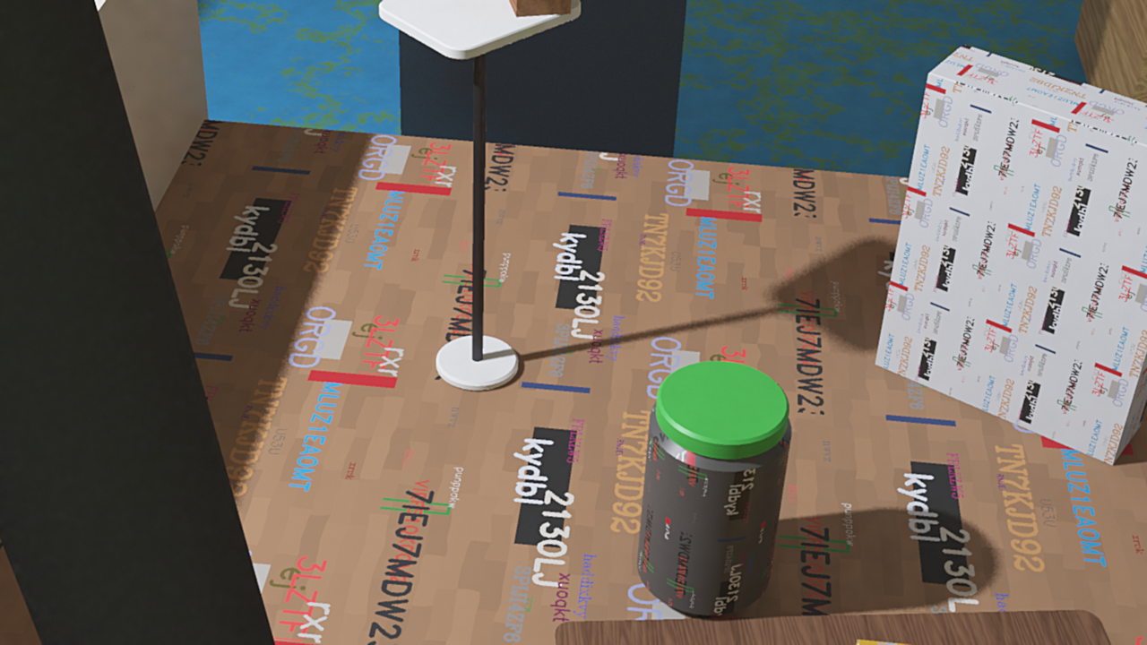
> Measure the jar located at (x=713, y=486) to the box located at (x=1025, y=253), straight line. Use centimetres. A rough figure will do. Tell me briefly.
That's roughly 32 cm.
> Check whether the box located at (x=1025, y=253) lies at a greater depth than the jar located at (x=713, y=486).
Yes
> In this picture, how far from the camera is point (x=242, y=507) in centimetres? A rough figure will do. Tell me briefly.
Around 117 cm.
> How far does point (x=1082, y=356) lie from the point of view of this shot in centimetres? A rough figure will do. Tell me briefly.
It's roughly 122 cm from the lens.
